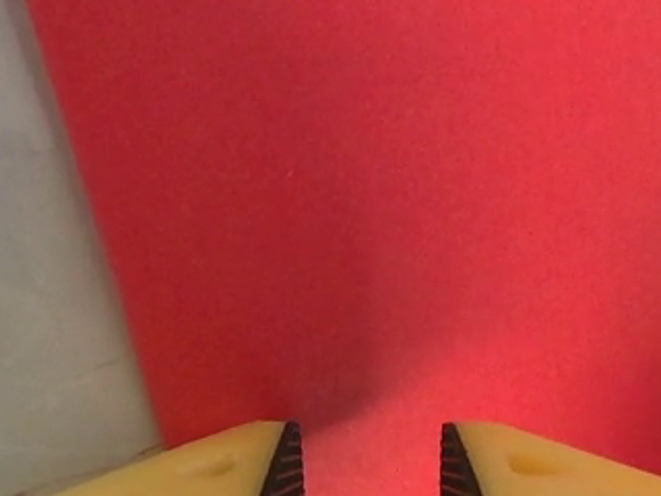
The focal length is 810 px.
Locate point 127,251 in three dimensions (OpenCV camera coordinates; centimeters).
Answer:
(-2.0, 0.0, 8.1)

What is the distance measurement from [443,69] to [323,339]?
1.37 inches

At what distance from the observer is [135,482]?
78 mm

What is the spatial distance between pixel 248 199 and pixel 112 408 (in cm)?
2.5

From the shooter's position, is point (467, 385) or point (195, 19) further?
point (467, 385)

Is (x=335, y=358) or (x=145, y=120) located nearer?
(x=145, y=120)

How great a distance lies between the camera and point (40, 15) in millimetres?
69

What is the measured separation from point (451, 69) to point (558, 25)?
0.02m

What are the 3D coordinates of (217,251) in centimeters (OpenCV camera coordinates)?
(-1.2, 0.0, 8.6)

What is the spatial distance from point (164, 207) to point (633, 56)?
0.07 m

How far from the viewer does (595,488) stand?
0.07 m

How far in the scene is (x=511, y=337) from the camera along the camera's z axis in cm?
11.4

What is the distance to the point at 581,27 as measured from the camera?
104 mm

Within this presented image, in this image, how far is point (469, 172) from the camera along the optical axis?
0.332ft

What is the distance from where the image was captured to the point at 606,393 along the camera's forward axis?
0.13 meters

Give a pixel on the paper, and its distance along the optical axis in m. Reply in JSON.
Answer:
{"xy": [376, 29], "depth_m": 0.088}

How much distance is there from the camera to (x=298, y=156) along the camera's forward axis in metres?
0.09

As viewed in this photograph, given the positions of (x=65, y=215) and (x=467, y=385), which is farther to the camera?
(x=467, y=385)
